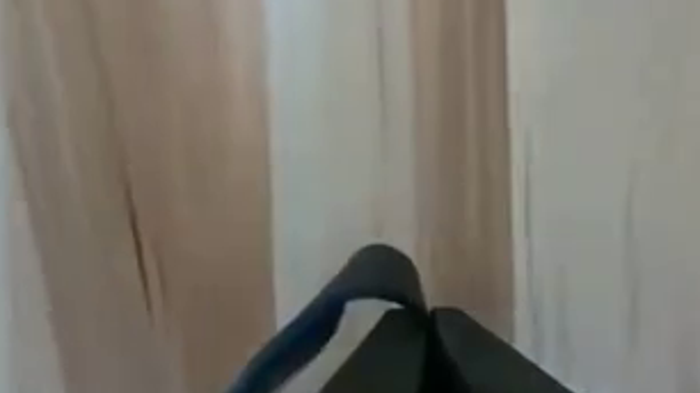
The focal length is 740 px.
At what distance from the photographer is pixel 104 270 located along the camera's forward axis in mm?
125

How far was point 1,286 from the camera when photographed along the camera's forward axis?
0.401 feet

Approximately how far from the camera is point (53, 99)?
12.4 centimetres

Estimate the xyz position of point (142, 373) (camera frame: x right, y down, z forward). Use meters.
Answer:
(-0.035, 0.030, 0.126)

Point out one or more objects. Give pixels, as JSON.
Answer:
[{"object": "dark rubber band", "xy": [289, 359]}]

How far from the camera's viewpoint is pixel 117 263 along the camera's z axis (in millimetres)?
126

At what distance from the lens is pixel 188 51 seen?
0.128 m

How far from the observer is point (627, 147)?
14.2 centimetres

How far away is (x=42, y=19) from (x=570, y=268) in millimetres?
104

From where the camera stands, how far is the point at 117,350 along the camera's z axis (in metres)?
0.125

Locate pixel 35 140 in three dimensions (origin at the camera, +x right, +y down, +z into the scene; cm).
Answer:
(-5.2, -0.9, 12.4)

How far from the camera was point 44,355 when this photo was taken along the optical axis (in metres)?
0.123

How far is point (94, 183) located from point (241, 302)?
1.25 inches

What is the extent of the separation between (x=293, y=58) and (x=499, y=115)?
39 mm

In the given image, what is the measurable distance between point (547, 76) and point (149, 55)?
0.072m
